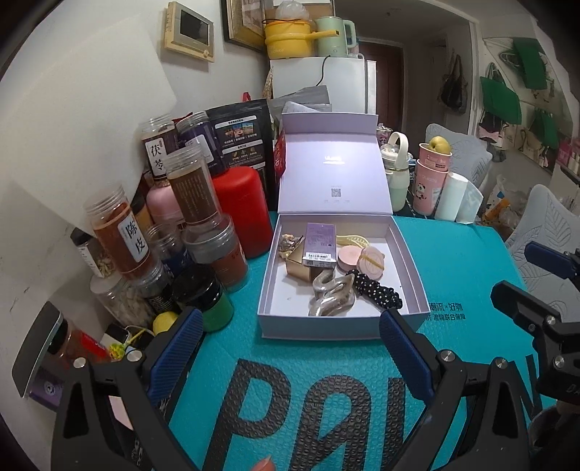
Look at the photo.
Q: Seen from the camera, in which direction would pushing the yellow fruit at (439, 145) sideways first bring it nearer to the pink round compact at (348, 257): left or right?
A: left
Q: Between the yellow fruit at (439, 145) and the image centre, which has the larger pixel x-coordinate, the centre or the object?
A: the object
Q: If a tracker's offset is estimated x minus true x (rightward positive), and it put the estimate on the red canister at (241, 210) when the truth was the pink disc at (373, 266), is the offset positive or negative?
A: negative
Q: If the teal bubble mailer at (326, 399) and the red canister at (241, 210) swapped places, would the teal bubble mailer at (326, 399) look smaller to the camera afterward?
A: yes
Q: If this photo were mirrored left-to-right, would the pink disc at (373, 266) appear on the right or left of the black foil pouch at (243, 141)?
A: left
